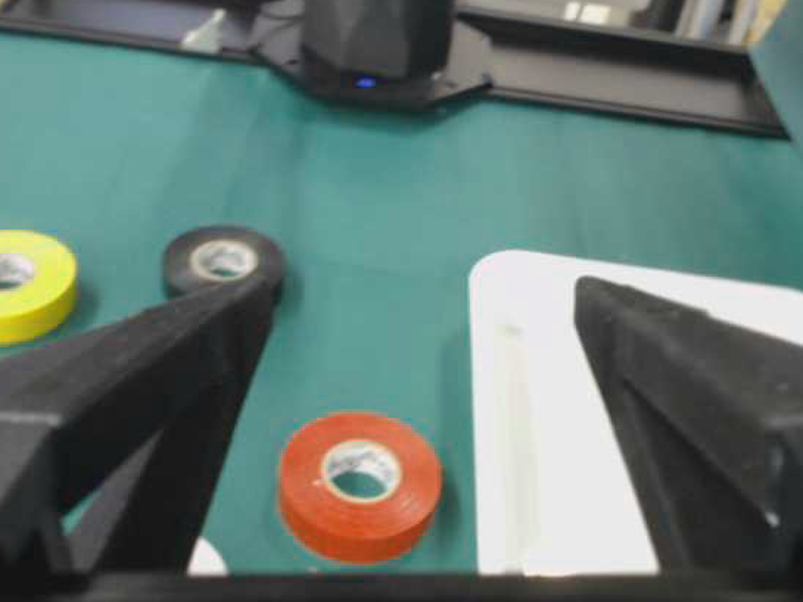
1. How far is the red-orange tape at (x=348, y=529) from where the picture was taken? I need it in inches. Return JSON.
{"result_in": 16.0}
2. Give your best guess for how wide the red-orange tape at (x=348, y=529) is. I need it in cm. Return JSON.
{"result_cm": 7.2}
